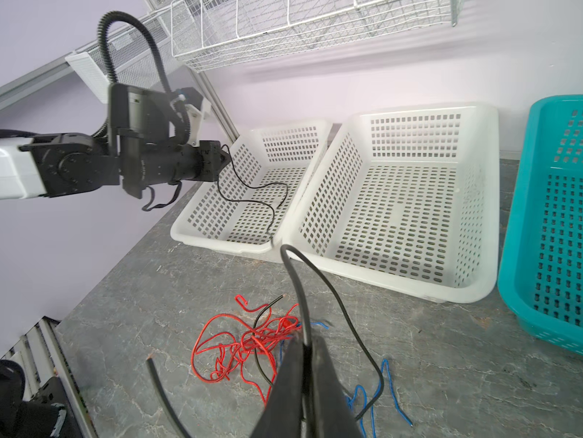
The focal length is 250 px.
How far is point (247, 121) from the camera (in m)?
0.861
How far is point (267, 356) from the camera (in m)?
0.368
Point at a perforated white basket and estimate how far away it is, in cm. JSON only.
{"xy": [394, 222], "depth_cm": 44.0}
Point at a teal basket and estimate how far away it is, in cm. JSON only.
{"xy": [574, 279], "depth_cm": 30.3}
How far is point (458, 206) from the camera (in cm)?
41.5
